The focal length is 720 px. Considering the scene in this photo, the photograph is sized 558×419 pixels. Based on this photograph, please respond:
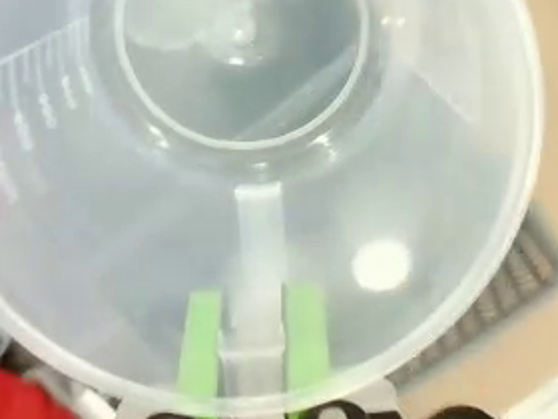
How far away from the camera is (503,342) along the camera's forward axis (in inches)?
25.90

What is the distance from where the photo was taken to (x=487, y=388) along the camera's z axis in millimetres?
674

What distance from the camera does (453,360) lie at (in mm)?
531

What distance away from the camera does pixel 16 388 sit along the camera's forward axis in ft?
5.25

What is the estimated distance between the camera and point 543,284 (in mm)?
512

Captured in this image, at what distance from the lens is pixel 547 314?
644 mm
